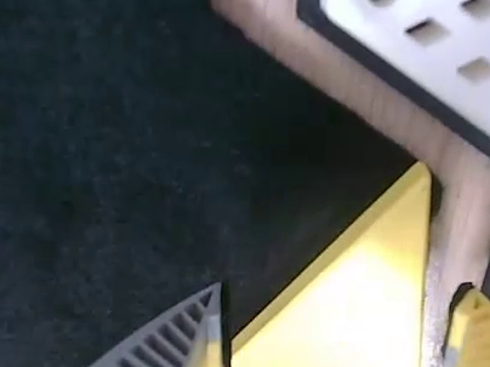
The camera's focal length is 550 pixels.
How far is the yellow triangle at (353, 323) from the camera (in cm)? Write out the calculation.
True span ≈ 3.9 cm
Edge pixels: (257, 318), (420, 327)
Span in pixels = √((420 − 257)² + (327 − 318)²) = 163 px
Depth = focal length × true span / span in pixels = 550 × 3.9 / 163 = 13.2 cm
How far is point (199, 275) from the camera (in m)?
0.128
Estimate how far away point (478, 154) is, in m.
0.114
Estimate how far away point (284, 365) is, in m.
0.137
